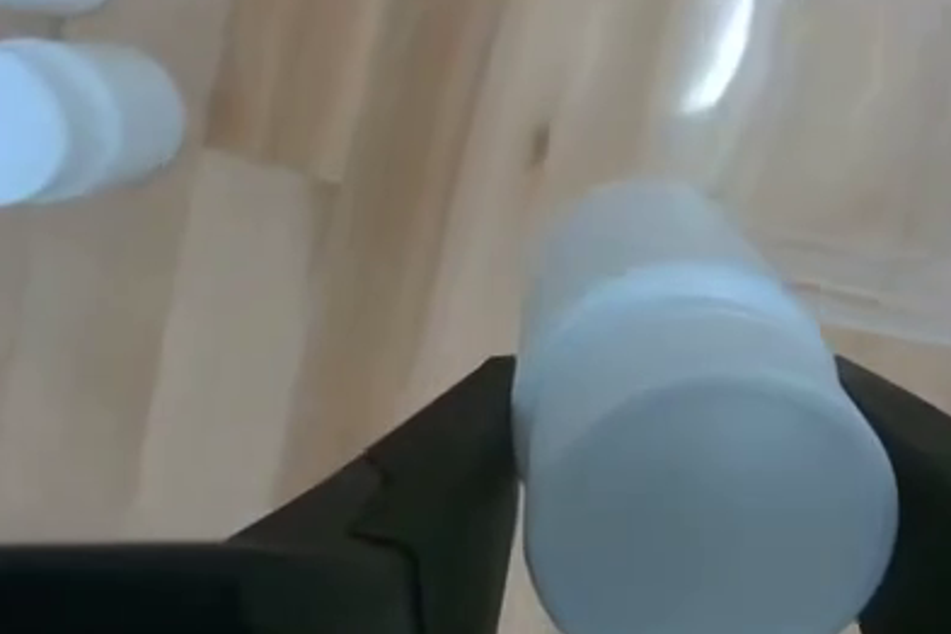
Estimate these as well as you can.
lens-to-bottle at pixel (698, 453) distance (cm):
7.2
